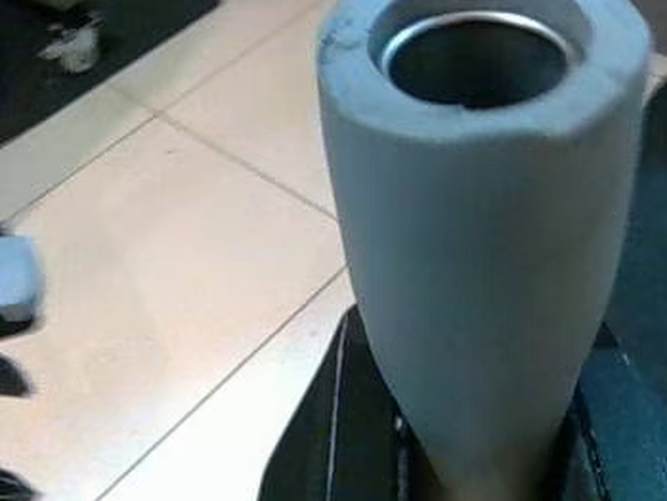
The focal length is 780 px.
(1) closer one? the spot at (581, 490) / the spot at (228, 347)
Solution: the spot at (581, 490)
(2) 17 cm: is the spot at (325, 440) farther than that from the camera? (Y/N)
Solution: N
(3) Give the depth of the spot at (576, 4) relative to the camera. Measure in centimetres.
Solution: 6.2 cm
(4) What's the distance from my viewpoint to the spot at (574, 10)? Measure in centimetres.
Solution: 6.2 cm
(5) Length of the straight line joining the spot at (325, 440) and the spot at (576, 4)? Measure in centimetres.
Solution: 4.5 cm
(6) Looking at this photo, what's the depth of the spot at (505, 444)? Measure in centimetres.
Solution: 7.1 cm
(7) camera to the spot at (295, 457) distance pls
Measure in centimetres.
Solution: 7.5 cm
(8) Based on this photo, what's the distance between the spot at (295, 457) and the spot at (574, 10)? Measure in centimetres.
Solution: 4.8 cm
